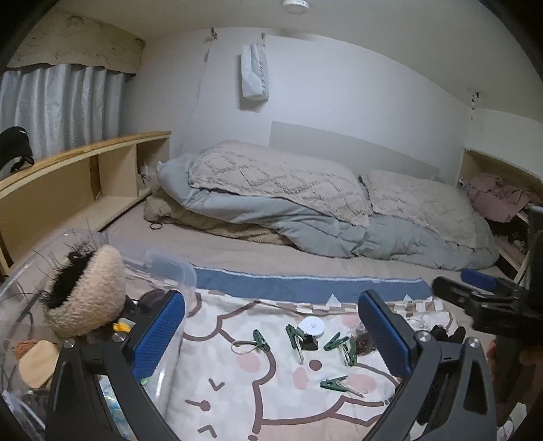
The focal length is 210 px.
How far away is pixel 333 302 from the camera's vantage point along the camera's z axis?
47.1 centimetres

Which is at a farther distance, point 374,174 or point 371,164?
point 371,164

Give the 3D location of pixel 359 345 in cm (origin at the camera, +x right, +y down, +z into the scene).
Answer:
(18.5, 23.3, 35.6)

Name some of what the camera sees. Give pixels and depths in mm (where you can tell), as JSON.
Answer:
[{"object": "cartoon-print blanket", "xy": [271, 400], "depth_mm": 261}, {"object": "white round disc", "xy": [311, 327], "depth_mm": 396}, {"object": "clear plastic bin", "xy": [169, 268]}, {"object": "wooden shelf", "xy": [85, 163]}]

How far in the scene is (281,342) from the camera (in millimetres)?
371

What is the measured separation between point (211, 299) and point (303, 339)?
20.9 centimetres

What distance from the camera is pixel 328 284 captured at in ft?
1.751

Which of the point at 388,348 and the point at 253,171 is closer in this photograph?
the point at 388,348

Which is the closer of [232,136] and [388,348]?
[388,348]

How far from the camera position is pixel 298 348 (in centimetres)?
35.9

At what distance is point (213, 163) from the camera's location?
71.1cm

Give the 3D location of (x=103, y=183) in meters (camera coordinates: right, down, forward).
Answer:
(-0.804, -0.241, 0.753)

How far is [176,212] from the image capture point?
68.9cm

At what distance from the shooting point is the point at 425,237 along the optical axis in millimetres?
710

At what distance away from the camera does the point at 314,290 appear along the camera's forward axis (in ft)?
1.663

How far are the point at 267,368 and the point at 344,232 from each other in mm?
519

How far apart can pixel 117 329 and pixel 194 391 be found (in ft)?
0.578

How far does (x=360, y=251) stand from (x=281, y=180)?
384 millimetres
